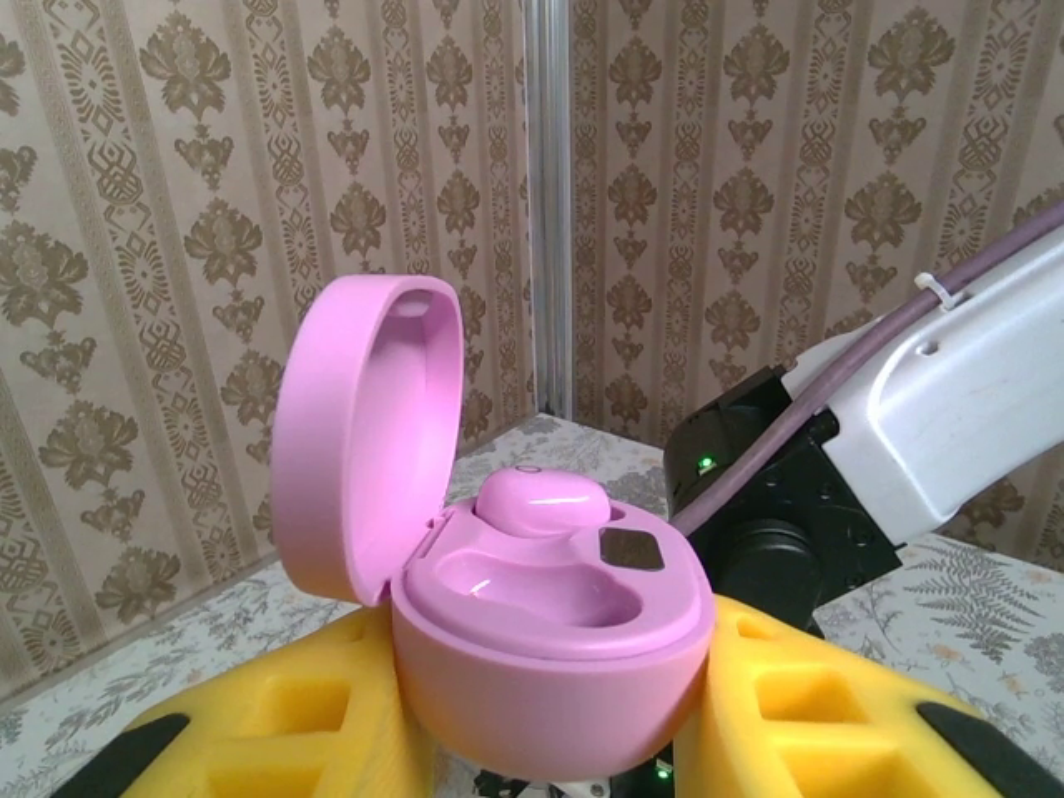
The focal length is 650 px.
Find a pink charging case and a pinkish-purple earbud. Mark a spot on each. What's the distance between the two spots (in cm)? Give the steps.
Pink charging case: at (522, 694), depth ~ 6.2 cm
Pinkish-purple earbud: at (526, 499), depth ~ 9.6 cm
Offset across the image ~ 1.4 cm
Depth offset = 9.6 - 6.2 = 3.4 cm
Distance = sqrt(offset across the image**2 + depth offset**2) = sqrt(1.4**2 + 3.4**2) = 3.7 cm
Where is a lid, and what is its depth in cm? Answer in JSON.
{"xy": [386, 448], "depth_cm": 9.8}
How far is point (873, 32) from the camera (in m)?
0.583
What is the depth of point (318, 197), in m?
0.614
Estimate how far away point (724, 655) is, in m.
0.071
